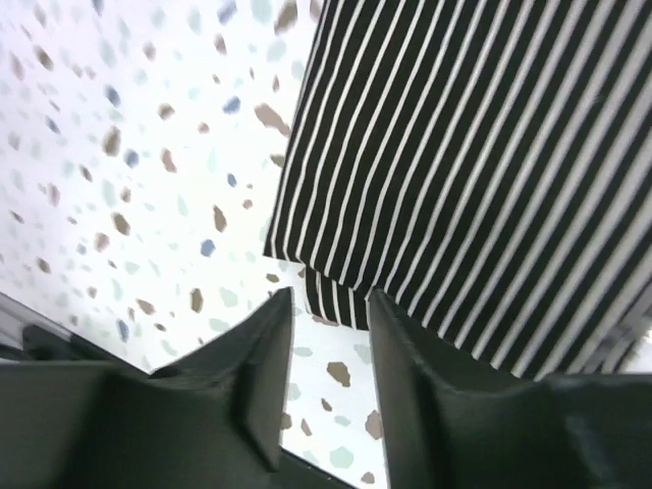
> closer to camera: the spot at (x=585, y=131) or the spot at (x=289, y=255)?
spot at (x=585, y=131)
> what depth is the spot at (x=48, y=378) at
Report lengths in m. Leave out the unit.
0.033
> Can you see whether the spot at (x=470, y=411) or the spot at (x=484, y=69) is farther from the camera?
spot at (x=484, y=69)
> Tell me how far into the scene the spot at (x=208, y=84) sits, measured from the camera. Report lengths in m. Leave out the unit.
0.272
